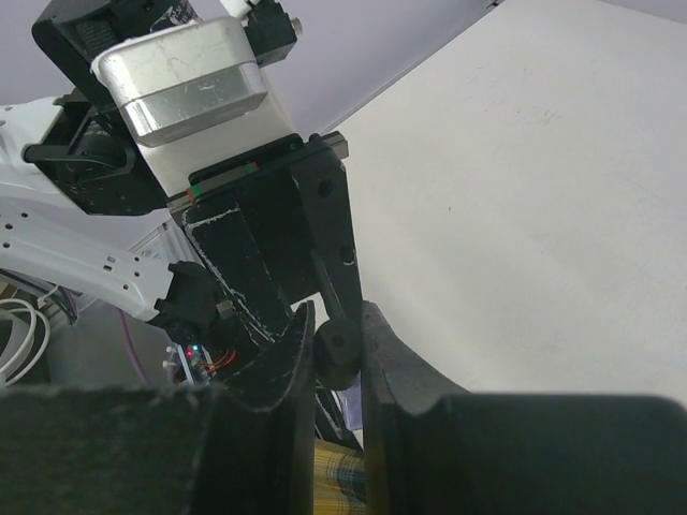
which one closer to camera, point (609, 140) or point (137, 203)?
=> point (137, 203)
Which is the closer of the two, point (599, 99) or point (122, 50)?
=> point (122, 50)
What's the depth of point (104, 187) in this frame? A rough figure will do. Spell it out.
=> twenty-five centimetres
